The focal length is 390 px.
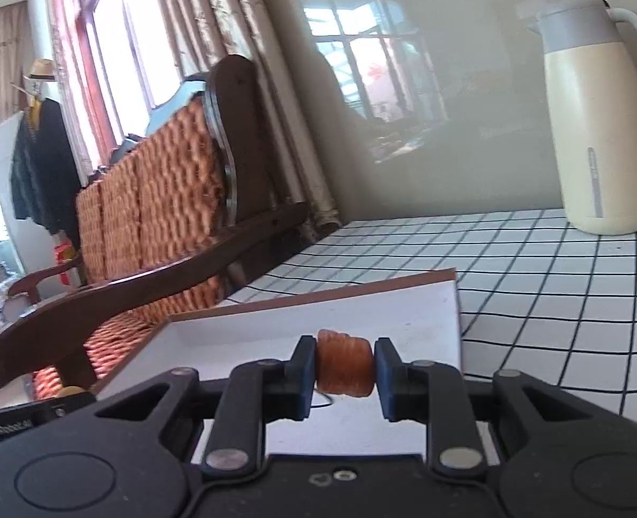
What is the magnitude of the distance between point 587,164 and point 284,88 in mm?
588

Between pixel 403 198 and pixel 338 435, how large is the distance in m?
0.54

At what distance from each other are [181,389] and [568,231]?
476 millimetres

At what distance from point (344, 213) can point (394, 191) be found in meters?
0.14

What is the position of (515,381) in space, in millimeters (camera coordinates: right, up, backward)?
(45, -28, -80)

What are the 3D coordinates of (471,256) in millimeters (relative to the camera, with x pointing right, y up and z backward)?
(182, 2, -450)

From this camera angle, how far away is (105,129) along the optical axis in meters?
1.81

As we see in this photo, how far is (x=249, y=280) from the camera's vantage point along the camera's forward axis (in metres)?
0.72

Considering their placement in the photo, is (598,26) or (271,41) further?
(271,41)

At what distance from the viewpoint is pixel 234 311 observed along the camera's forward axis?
0.42 m

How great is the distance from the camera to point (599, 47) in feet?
0.96

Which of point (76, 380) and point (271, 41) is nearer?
point (76, 380)

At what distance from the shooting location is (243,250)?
68.2cm

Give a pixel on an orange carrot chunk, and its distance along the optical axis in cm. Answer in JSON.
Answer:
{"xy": [345, 362], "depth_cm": 11.7}

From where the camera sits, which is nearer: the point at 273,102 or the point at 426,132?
the point at 426,132

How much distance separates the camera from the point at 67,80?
163.2 cm

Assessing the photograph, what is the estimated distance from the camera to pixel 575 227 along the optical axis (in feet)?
1.34

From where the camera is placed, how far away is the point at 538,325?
0.925ft
